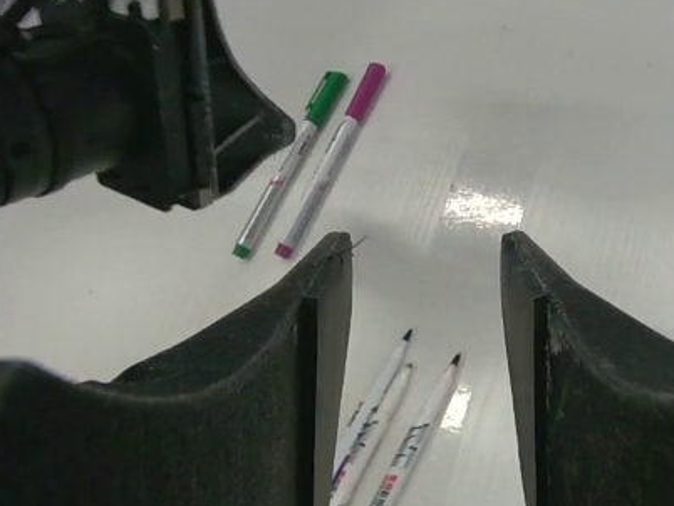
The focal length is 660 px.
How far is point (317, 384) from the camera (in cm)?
10.2
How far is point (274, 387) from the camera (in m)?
0.075
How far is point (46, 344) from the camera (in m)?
0.451
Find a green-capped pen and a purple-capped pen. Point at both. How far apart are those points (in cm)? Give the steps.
Green-capped pen: pixel (327, 92), depth ≈ 44.6 cm
Purple-capped pen: pixel (373, 79), depth ≈ 43.8 cm
Offset in the image plane ≈ 3.2 cm
Depth offset = 44.6 - 43.8 = 0.8 cm
Distance = sqrt(offset in the image plane^2 + depth offset^2) = sqrt(3.2^2 + 0.8^2) = 3.3 cm
